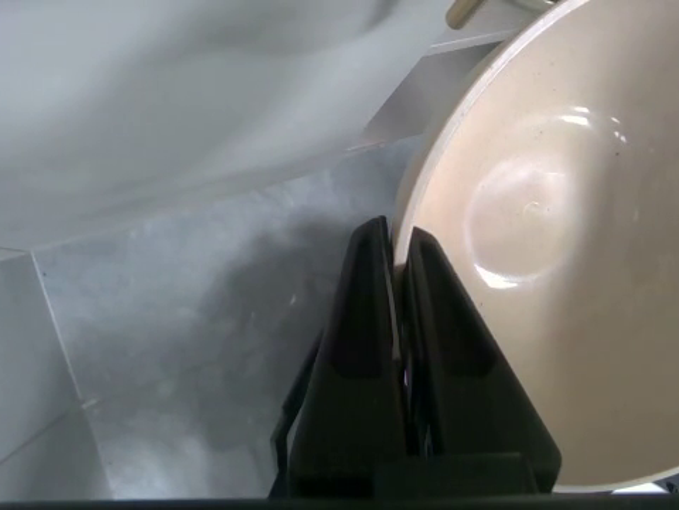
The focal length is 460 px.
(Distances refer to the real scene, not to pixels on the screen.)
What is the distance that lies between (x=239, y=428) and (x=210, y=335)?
0.156 meters

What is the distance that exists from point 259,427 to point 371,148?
0.493m

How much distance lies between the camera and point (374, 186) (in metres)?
0.797

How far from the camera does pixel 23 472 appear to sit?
19.33 inches

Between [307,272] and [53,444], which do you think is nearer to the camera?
[53,444]

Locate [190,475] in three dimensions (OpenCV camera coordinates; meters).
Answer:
(-0.229, 0.339, 0.705)

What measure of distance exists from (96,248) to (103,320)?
0.349 feet

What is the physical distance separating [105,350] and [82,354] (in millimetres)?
30

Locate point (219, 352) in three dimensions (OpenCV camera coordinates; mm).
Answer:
(-187, 152, 722)

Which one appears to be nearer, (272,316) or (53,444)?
(53,444)

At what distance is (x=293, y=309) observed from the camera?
75.3 centimetres

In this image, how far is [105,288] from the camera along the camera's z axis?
0.686 metres

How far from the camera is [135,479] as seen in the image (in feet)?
2.256

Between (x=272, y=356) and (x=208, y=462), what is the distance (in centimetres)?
18.8

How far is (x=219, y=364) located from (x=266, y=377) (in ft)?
0.249

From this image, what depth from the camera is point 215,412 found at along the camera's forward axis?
28.24 inches

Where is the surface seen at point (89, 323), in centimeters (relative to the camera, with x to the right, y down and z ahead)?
(-36.4, 10.1, 67.9)

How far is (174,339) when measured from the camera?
0.707 meters

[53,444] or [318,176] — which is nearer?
[53,444]

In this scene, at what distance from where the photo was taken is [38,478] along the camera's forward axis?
51.3 cm

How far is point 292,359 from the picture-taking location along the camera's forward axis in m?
0.750
